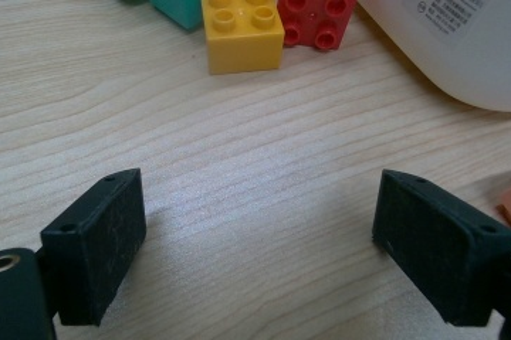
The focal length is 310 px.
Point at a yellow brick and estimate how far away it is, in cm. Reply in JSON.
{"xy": [243, 24], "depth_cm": 12.4}
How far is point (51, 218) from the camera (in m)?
0.104
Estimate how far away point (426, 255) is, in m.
0.069
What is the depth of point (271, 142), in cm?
12.0
